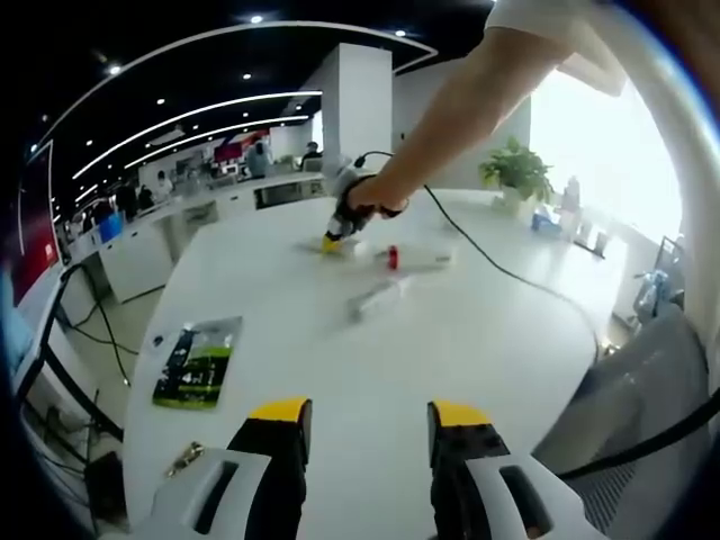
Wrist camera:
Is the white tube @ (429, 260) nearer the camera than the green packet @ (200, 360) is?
Nope

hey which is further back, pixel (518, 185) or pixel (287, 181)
Pixel (287, 181)

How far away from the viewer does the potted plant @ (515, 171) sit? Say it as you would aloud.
Eight hundred eight millimetres

